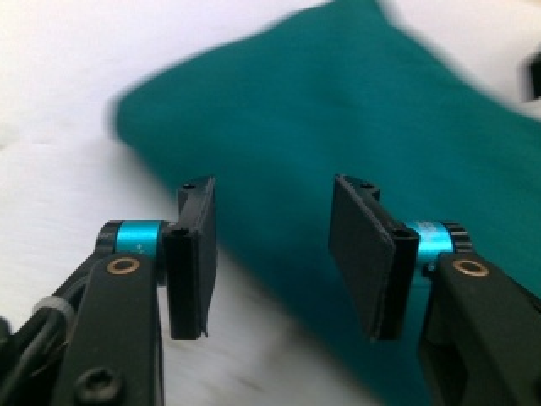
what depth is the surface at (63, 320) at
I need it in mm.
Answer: About 62 millimetres from the camera.
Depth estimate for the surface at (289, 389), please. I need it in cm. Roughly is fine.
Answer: Around 12 centimetres.
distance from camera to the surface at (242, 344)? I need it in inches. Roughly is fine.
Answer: It's roughly 5 inches from the lens.
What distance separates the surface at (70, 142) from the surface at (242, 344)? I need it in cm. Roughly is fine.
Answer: approx 12 centimetres
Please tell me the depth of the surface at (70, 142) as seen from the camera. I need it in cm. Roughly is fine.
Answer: 17 centimetres from the camera.
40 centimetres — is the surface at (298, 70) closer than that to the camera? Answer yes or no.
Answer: yes
